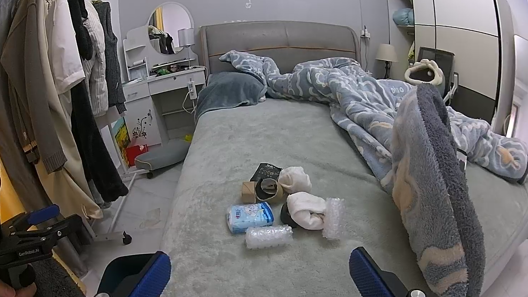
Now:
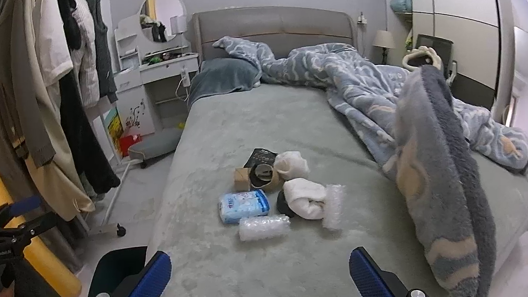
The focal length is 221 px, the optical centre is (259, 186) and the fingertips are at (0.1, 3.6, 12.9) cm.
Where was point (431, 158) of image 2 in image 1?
[422, 173]
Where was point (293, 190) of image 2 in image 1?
[296, 202]
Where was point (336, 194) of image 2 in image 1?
[335, 207]
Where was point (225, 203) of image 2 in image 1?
[233, 214]
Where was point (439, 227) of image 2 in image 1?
[429, 236]
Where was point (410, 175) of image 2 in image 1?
[404, 189]
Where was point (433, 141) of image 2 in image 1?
[424, 157]
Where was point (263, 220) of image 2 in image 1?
[268, 230]
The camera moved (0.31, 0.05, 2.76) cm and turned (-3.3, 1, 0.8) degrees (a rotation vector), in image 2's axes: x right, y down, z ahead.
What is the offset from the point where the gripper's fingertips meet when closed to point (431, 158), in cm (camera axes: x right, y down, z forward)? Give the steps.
Match in image 1: (422, 173)
Lens distortion: too large to triangulate
Depth by eye ≈ 19.7 cm
Right of the camera ≈ 19.9 cm
Down from the camera ≈ -3.3 cm
Offset = (right, down, depth) - fingertips = (19.9, -3.3, 19.7) - (0.1, 3.6, 12.9) = (19.8, -6.9, 6.8) cm
Between the fingers? no
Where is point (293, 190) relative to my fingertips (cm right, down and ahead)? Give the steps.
Match in image 1: (296, 202)
Lens distortion: small
Without the rotation = (296, 202) rotated by (3.3, -1, -0.8) degrees = (292, 189)
Disparity in x = 292 - 293 = -1 px, too small to triangulate
Depth by eye ≈ 30.3 cm
Right of the camera ≈ 4.7 cm
Down from the camera ≈ 0.4 cm
Offset = (right, down, depth) - fingertips = (4.7, 0.4, 30.3) - (0.1, 3.6, 12.9) = (4.6, -3.2, 17.4) cm
Between the fingers? no
